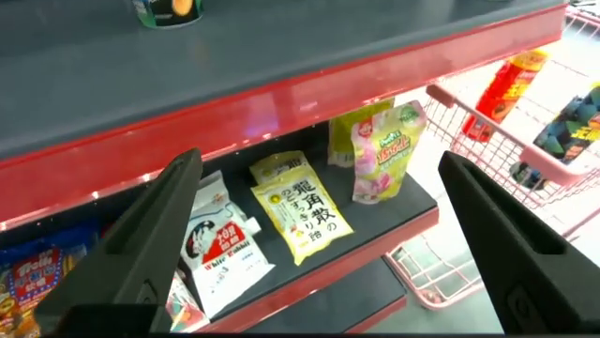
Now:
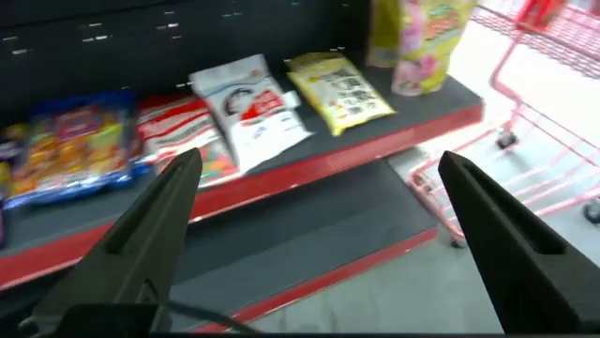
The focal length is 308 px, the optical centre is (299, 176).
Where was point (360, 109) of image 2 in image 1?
[320, 233]
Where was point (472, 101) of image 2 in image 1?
[427, 207]
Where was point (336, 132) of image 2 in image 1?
[297, 262]
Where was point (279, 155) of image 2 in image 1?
[242, 295]
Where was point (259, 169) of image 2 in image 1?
[223, 313]
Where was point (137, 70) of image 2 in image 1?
[99, 203]
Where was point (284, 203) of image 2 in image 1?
hidden
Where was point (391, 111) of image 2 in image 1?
[350, 231]
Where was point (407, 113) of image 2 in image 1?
[365, 227]
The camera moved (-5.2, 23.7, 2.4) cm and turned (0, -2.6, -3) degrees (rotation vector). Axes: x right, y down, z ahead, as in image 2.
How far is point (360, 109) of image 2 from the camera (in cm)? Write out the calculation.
Match in image 1: (320, 233)
Lens distortion: small
Without the rotation = (320, 233) rotated by (0, 2.6, 3) degrees = (331, 235)
Shift in y = 235 - 109 = 126 px
Pixels from centre = 235 - 176 = 59 px
Depth = (focal length * move down - pixels from centre * move ahead) / shift = (308 * 23.7 - 59 * 2.4) / 126 = (7299.6 - 141.6) / 126 = 7158 / 126 = 56.8 cm
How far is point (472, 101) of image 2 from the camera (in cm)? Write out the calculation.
Match in image 1: (427, 207)
Lens distortion: small
Without the rotation = (427, 207) rotated by (0, 2.6, 3) degrees = (442, 215)
Shift in y = 215 - 101 = 114 px
Pixels from centre = 215 - 176 = 39 px
Depth = (focal length * move down - pixels from centre * move ahead) / shift = (308 * 23.7 - 39 * 2.4) / 114 = (7299.6 - 93.6) / 114 = 7206 / 114 = 63.2 cm
